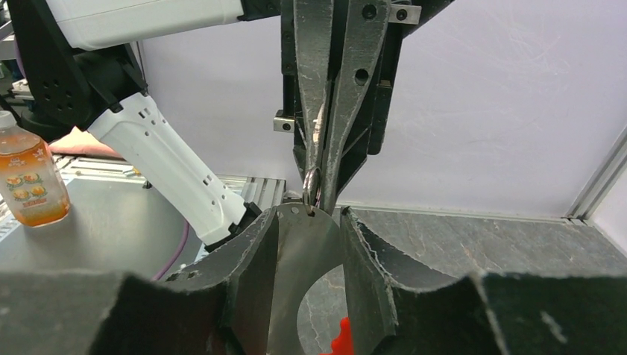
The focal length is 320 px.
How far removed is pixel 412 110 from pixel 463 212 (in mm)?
265

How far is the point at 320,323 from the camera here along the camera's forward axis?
474 millimetres

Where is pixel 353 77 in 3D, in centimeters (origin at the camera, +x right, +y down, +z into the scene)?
(2.1, -5.3, 17.2)

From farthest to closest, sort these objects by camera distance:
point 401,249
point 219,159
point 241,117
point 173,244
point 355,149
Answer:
point 219,159 → point 241,117 → point 401,249 → point 173,244 → point 355,149

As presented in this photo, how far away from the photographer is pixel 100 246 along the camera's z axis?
1.820 ft

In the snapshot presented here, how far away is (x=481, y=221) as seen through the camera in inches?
27.54

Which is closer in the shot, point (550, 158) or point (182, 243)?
point (182, 243)

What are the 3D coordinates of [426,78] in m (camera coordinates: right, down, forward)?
(0.218, -0.191, 0.621)

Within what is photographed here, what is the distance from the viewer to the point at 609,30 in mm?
562

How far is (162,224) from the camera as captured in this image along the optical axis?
0.61m

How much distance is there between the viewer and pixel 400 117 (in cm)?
67.0

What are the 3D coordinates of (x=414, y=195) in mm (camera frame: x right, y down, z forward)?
(246, 42, 783)

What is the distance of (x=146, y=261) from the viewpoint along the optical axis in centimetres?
53.8

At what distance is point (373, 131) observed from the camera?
0.21 m

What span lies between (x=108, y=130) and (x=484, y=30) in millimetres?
608

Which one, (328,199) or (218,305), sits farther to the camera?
(328,199)

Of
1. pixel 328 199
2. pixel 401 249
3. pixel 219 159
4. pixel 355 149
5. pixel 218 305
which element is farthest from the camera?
pixel 219 159

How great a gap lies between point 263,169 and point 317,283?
12.58 inches

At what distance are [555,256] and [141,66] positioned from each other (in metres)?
0.89

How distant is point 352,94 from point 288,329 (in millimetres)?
130

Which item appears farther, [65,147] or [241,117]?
[65,147]

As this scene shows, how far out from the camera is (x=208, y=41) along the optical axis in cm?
59.2

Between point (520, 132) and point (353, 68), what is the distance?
0.66 metres
